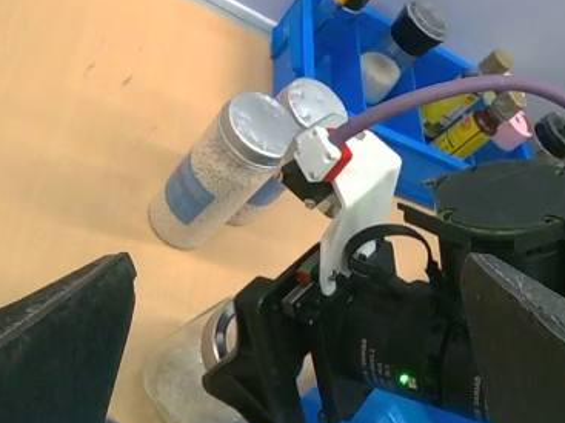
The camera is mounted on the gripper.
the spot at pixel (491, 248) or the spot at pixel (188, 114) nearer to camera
the spot at pixel (491, 248)

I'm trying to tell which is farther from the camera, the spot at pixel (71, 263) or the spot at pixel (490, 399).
the spot at pixel (71, 263)

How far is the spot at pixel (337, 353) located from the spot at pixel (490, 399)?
0.169 meters

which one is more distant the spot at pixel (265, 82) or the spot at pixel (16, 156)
the spot at pixel (265, 82)

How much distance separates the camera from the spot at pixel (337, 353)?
0.294 meters

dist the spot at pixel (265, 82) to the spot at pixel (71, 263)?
0.317 meters

